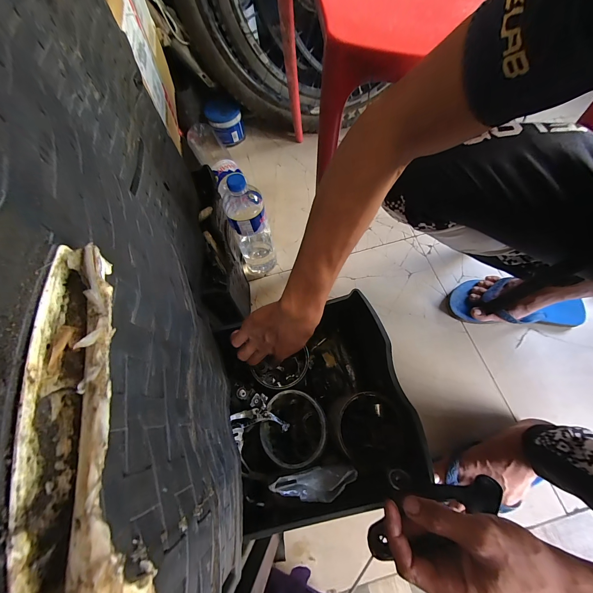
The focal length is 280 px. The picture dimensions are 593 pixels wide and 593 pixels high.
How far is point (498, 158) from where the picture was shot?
0.369 metres

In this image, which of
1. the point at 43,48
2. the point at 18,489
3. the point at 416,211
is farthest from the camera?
the point at 416,211

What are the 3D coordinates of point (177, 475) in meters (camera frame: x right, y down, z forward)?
(-0.060, 0.090, 0.140)

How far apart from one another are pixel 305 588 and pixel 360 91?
0.656m

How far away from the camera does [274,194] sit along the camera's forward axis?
2.579ft

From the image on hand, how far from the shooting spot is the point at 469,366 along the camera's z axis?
58.0 cm

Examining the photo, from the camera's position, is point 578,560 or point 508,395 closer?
point 578,560

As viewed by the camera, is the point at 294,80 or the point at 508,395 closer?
the point at 508,395

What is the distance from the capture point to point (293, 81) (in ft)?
2.244

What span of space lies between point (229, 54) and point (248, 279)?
0.588 m

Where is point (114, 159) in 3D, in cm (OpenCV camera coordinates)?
(-16.4, -12.3, 25.0)

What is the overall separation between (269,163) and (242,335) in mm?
643

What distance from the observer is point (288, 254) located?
2.352 ft

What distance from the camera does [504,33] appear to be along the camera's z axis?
0.191 meters

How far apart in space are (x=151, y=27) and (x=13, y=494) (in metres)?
0.805

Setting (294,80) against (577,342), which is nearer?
(577,342)

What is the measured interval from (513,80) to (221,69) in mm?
787

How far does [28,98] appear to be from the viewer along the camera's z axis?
0.109 m

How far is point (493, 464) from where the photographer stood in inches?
17.76

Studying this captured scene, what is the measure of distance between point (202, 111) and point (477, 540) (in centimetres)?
102.9

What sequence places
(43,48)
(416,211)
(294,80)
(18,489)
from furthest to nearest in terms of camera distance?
(294,80)
(416,211)
(43,48)
(18,489)

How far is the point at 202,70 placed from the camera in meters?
0.751

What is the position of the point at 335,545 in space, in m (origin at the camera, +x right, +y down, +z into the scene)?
(0.067, 0.431, 0.479)
